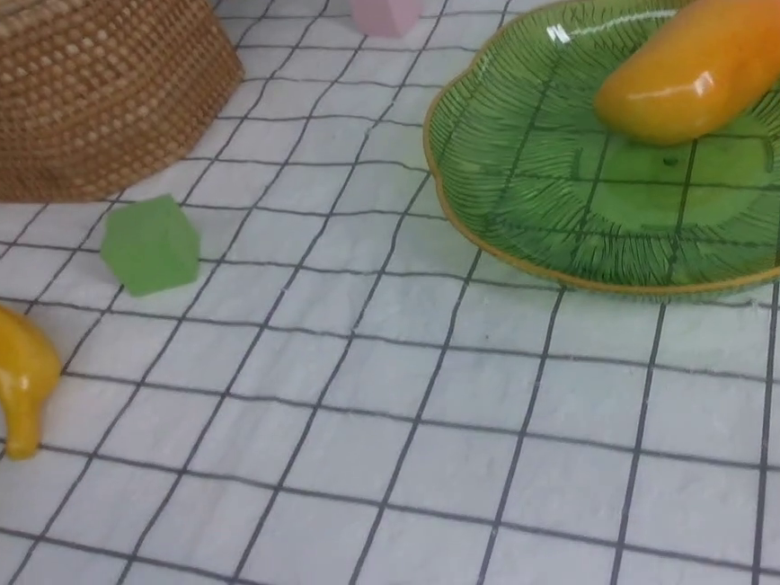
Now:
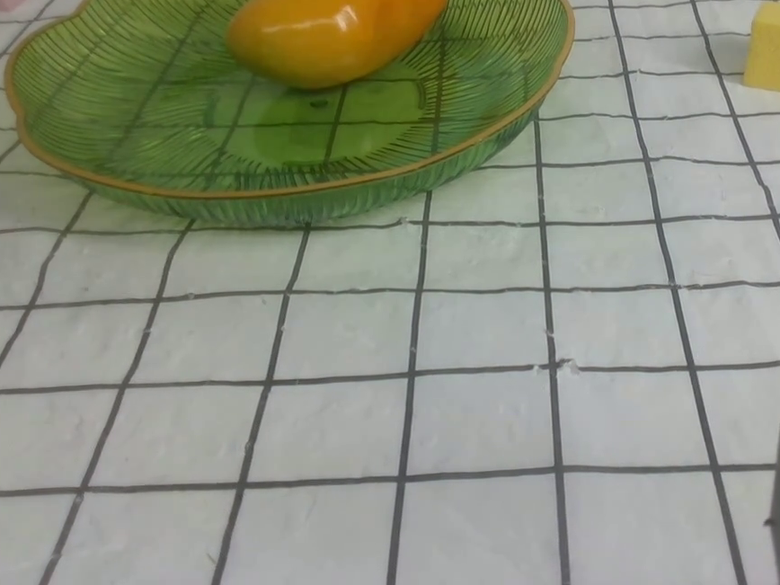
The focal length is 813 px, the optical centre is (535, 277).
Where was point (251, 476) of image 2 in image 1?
[627, 539]
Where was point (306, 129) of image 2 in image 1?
[660, 190]
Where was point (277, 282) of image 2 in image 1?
[641, 353]
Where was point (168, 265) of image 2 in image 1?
[551, 324]
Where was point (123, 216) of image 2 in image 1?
[511, 267]
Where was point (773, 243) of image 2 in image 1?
out of view
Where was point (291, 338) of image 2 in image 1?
[655, 412]
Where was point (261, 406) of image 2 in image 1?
[633, 474]
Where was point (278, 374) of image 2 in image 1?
[644, 445]
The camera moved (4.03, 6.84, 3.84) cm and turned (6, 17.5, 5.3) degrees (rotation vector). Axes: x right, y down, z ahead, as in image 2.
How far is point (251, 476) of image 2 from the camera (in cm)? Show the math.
Match in image 1: (627, 539)
Lens distortion: small
With the camera's turn undone = (627, 539) rotated by (-6, -17.5, -5.3) degrees = (405, 641)
Disparity in y = 641 - 476 = 165 px
Pixels from centre = 641 - 277 = 364 px
Depth = (focal length × move down - pixels from centre × move ahead) / disparity = (813 × 6.84 - 364 × 3.84) / 165 = (5560.92 - 1397.76) / 165 = 4163.16 / 165 = 25.2 cm
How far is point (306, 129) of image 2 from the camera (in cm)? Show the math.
Match in image 1: (660, 190)
Lens distortion: small
With the camera's turn undone = (660, 190) rotated by (-6, -17.5, -5.3) degrees = (405, 276)
Disparity in y = 276 - 129 = 147 px
Pixels from centre = 276 - 277 = -1 px
Depth = (focal length × move down - pixels from centre × move ahead) / disparity = (813 × 6.84 - (-1) × 3.84) / 147 = (5560.92 - (-3.84)) / 147 = 5564.76 / 147 = 37.9 cm
